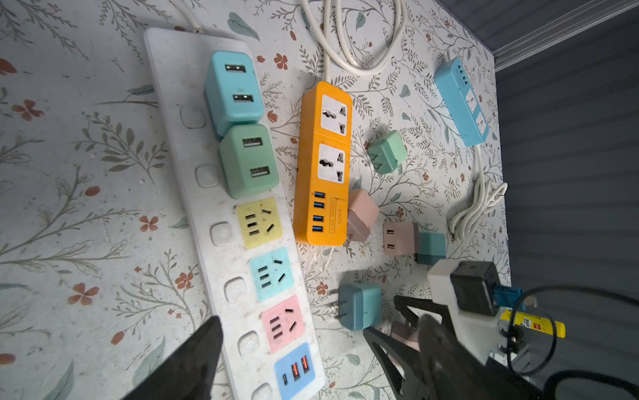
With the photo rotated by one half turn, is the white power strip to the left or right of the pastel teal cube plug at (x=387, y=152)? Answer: Right
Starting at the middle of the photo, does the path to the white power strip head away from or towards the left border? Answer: Towards
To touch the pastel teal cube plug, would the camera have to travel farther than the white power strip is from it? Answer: Yes
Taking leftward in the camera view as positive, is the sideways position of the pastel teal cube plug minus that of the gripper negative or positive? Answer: Negative
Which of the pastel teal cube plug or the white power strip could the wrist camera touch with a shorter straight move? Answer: The white power strip
